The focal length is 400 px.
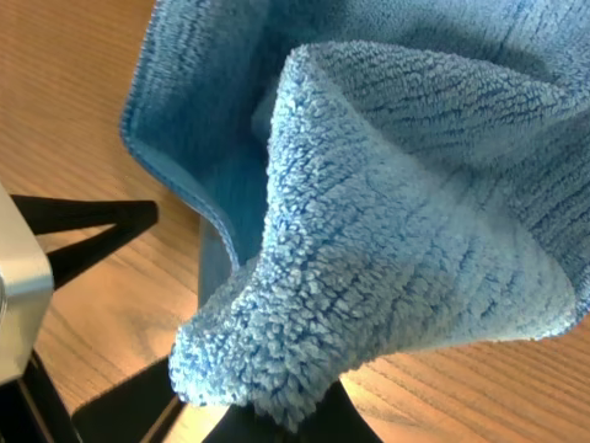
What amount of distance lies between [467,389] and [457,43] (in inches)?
6.26

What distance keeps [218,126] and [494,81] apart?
0.113 meters

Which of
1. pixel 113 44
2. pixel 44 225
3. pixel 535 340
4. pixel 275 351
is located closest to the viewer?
pixel 275 351

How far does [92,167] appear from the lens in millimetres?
247

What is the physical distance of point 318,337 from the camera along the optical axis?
77mm

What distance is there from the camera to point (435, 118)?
0.486ft

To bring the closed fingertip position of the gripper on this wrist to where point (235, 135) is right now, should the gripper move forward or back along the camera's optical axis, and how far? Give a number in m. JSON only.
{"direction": "forward", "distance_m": 0.090}

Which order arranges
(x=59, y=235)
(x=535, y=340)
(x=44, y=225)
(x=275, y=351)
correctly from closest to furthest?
(x=275, y=351), (x=44, y=225), (x=535, y=340), (x=59, y=235)

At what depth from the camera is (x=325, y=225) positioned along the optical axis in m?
0.091

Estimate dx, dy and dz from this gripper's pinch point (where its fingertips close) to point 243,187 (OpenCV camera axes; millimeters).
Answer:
(-21, -50, 89)

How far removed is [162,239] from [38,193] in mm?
104

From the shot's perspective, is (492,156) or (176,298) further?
(176,298)

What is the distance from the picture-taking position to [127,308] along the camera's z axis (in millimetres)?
258

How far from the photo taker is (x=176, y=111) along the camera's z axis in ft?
0.531

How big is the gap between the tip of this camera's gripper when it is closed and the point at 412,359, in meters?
0.127

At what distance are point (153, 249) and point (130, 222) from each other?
57 mm

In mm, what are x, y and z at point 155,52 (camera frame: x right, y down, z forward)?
(-54, -65, 151)

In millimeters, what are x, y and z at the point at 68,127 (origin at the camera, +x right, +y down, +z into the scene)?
(-144, -60, 249)

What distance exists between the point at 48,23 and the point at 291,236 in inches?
9.78

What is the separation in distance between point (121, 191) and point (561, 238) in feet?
0.757

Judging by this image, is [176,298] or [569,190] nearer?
[569,190]

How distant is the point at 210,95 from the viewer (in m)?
0.170

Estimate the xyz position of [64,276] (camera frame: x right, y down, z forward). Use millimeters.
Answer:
(-107, 25, 182)

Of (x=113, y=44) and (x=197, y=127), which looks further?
(x=113, y=44)

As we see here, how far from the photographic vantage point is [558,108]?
0.506 ft

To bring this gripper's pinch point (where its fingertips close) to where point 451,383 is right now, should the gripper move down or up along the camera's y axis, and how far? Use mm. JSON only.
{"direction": "down", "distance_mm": 44}

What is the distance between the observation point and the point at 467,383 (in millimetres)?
193
